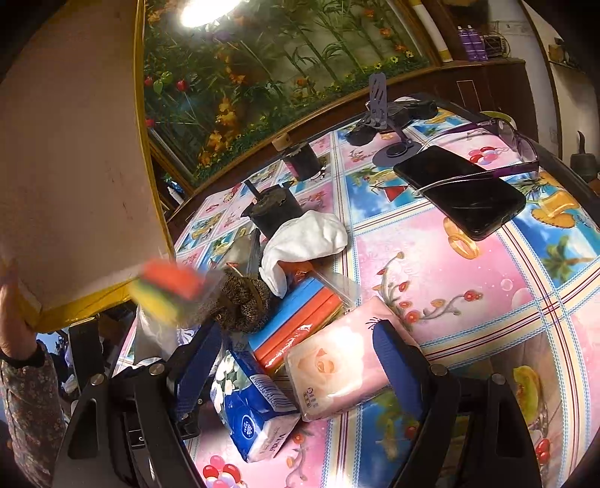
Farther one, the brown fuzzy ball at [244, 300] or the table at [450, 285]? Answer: The brown fuzzy ball
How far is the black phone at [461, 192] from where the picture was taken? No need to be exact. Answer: 17 centimeters
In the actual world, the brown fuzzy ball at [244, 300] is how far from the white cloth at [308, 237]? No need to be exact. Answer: 8 centimeters
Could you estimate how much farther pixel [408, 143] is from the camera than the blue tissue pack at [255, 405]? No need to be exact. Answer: 16 centimeters
